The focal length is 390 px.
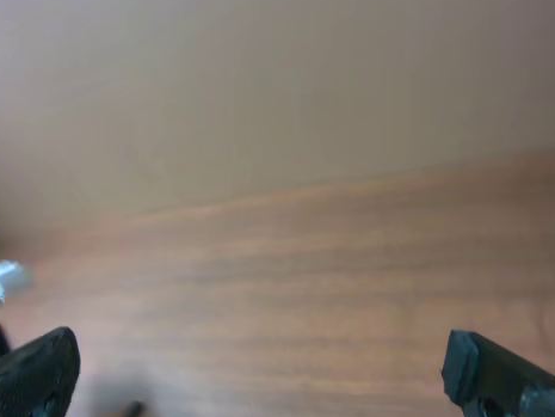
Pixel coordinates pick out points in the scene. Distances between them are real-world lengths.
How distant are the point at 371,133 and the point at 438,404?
0.40m

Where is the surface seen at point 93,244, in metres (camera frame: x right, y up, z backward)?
(-0.353, -0.069, -0.733)

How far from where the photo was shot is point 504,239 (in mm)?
413

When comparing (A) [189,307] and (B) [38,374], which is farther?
(A) [189,307]

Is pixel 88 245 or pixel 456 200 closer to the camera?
pixel 456 200

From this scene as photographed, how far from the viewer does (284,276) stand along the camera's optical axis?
471 mm

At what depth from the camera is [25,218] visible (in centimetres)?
89.1

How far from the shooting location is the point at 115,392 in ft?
1.29

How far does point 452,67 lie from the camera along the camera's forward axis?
514mm

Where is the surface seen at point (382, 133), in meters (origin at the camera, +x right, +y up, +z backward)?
(0.158, 0.113, -0.585)

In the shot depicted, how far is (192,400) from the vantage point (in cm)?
35.7

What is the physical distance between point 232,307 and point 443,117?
1.283ft

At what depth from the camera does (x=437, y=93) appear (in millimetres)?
536

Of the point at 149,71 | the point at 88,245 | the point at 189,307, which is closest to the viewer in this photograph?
the point at 189,307

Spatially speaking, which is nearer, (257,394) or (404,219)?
(257,394)

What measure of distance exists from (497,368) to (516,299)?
317mm

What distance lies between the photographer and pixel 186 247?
0.61m

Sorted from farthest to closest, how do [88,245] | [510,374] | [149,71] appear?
[88,245] > [149,71] > [510,374]

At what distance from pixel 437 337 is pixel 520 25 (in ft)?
1.29

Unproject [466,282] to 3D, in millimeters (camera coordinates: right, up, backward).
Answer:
(183, -72, -379)

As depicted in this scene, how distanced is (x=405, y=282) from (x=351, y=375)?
121mm

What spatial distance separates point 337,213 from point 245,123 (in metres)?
0.21

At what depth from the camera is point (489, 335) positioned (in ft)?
1.06
